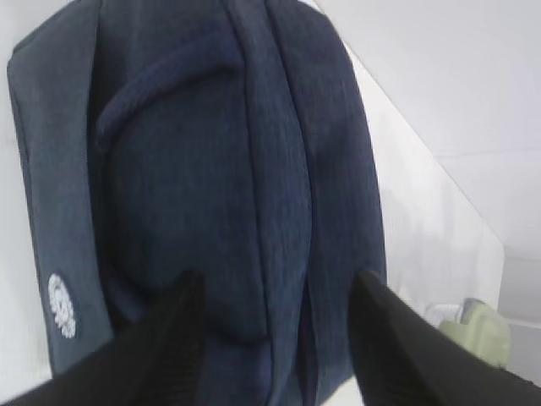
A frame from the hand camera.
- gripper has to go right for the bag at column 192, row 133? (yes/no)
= No
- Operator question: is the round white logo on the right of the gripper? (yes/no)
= No
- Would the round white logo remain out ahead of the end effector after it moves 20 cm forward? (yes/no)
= No
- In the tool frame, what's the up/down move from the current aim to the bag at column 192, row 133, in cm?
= up 3.7
